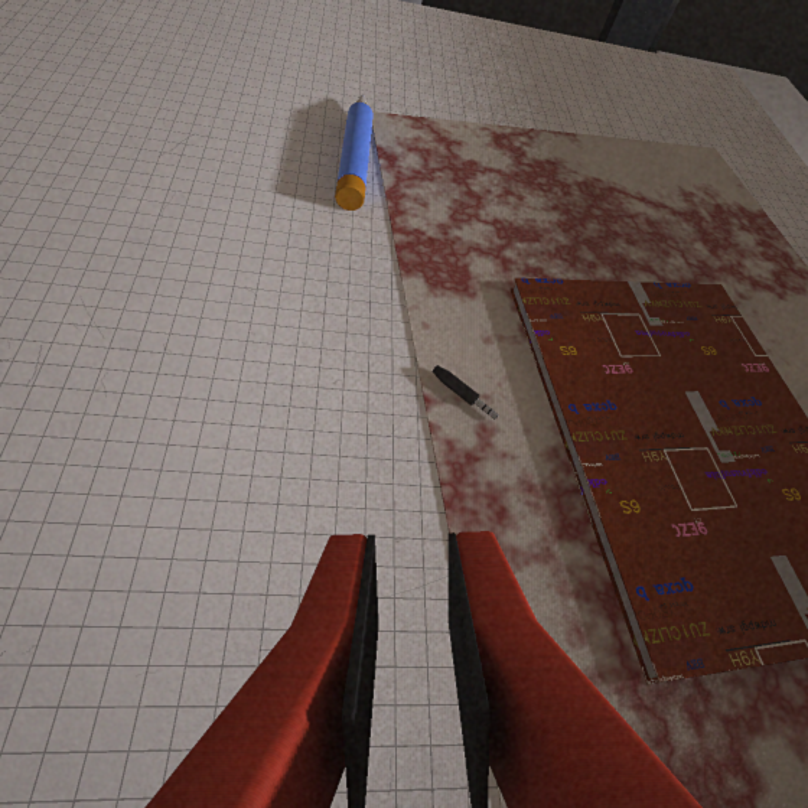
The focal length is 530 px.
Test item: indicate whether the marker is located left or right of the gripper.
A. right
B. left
B. left

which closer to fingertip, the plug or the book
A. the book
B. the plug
B. the plug

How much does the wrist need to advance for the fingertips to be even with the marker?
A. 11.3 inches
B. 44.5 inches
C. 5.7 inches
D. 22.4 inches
A. 11.3 inches

